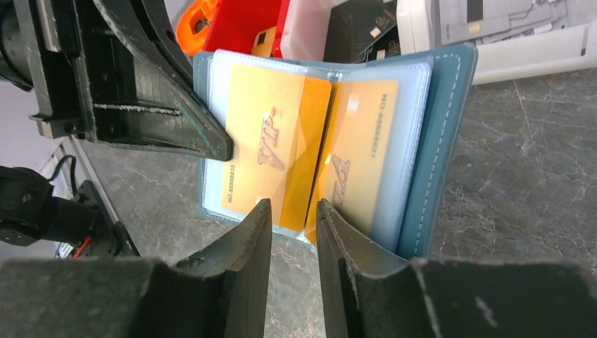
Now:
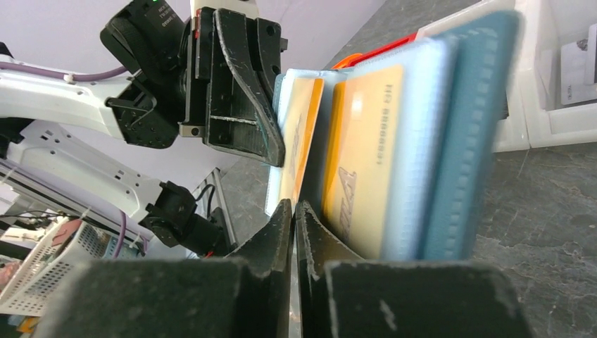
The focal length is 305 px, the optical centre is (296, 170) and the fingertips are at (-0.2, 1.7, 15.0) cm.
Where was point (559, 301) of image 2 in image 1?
[447, 237]
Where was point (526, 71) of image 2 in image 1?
[419, 11]
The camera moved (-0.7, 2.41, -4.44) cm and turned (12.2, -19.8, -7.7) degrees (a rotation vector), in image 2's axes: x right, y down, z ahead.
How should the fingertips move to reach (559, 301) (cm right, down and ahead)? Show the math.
Same point in image 1: (447, 237)
Lens distortion: small
Without the rotation = (447, 237) rotated by (-12.2, 19.8, 7.7) degrees = (618, 381)
Shift in y = 381 − 301 = 80 px
Pixels from centre = 381 − 170 = 211 px
Depth = (focal length × move down − pixels from centre × move ahead) / shift = (305 × 2.41 − 211 × (-4.44)) / 80 = (735.05 − (-936.84)) / 80 = 1671.89 / 80 = 20.9 cm
Right of the camera ≈ 18.2 cm
Down from the camera ≈ 9.1 cm
From the fingertips = (right, down, depth) − fingertips = (18.2, 9.1, 20.9) − (-0.2, 1.7, 15.0) = (18.4, 7.4, 5.9) cm
Between the fingers? no
